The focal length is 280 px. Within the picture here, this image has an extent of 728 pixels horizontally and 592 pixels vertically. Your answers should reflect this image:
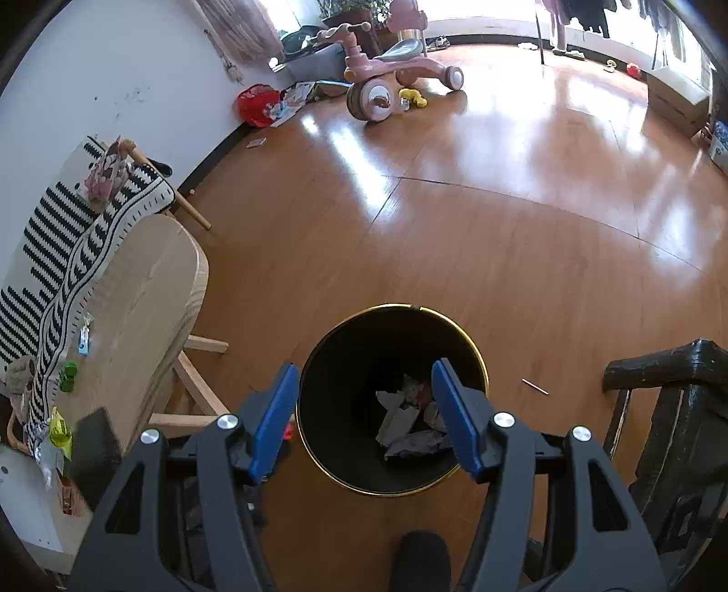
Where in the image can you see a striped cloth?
[59,255]

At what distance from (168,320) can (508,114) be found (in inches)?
53.92

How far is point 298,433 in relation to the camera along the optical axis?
1.913ft

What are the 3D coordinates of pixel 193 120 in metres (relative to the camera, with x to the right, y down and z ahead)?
(-1.236, -1.276, 1.409)

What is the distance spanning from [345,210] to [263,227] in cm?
35.8

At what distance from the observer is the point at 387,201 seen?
0.848 meters

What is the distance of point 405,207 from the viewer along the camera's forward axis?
0.811 meters

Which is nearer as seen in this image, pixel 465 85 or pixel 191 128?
pixel 465 85

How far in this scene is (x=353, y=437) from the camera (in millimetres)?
440

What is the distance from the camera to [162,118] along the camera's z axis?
120.6cm

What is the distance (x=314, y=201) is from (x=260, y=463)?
101.4 cm

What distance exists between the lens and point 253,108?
1.615 meters

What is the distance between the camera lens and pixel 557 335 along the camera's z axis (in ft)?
1.613

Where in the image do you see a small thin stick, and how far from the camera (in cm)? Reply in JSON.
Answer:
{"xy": [535, 386], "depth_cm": 46.3}

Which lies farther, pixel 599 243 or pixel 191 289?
pixel 599 243

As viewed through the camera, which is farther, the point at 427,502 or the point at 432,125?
the point at 432,125

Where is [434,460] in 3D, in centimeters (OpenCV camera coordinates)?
(11.2, 26.3, 39.0)

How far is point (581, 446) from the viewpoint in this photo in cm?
5.6

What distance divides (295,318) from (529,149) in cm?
98.3
